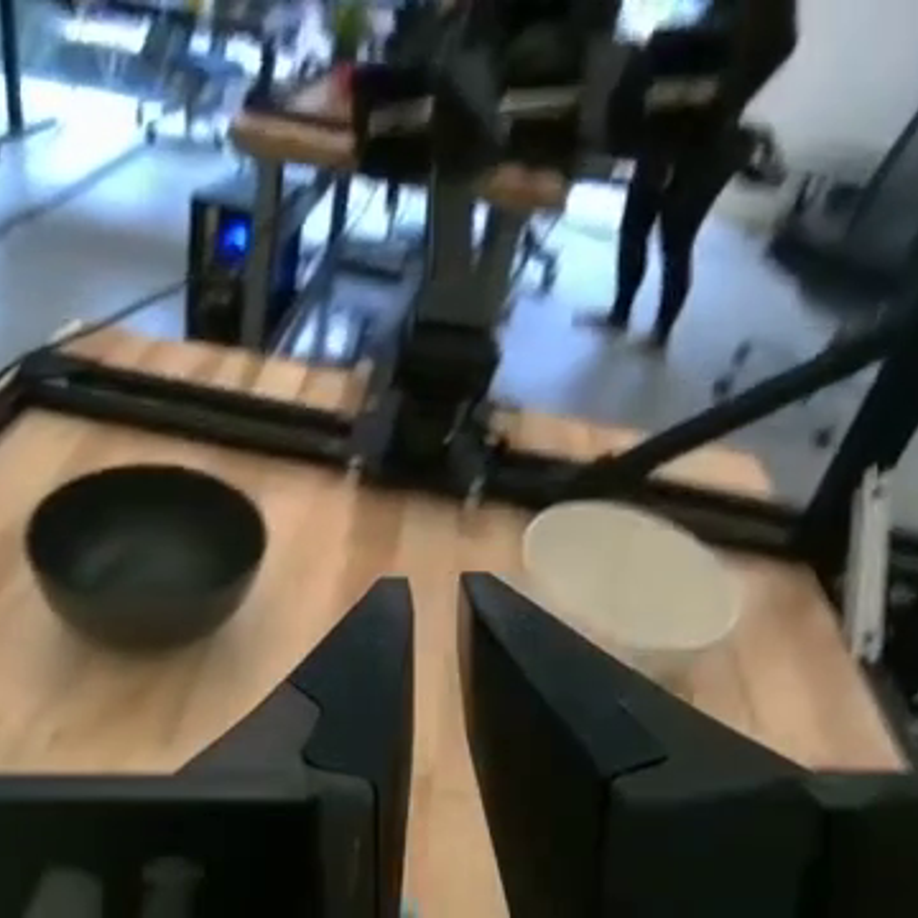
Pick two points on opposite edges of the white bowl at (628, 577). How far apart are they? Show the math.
Physical size ≈ 14.7 cm
Opposite edges: (539, 516), (719, 641)
Size in the image = √((719 - 539)² + (641 - 516)²) = 219 px
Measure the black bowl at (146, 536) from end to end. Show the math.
Physical size ≈ 14.4 cm
Opposite edges: (36, 572), (263, 540)
Size in the image = √((263 - 36)² + (572 - 540)²) = 229 px
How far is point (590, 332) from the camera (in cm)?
347.9
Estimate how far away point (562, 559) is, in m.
0.62
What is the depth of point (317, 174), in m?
2.91
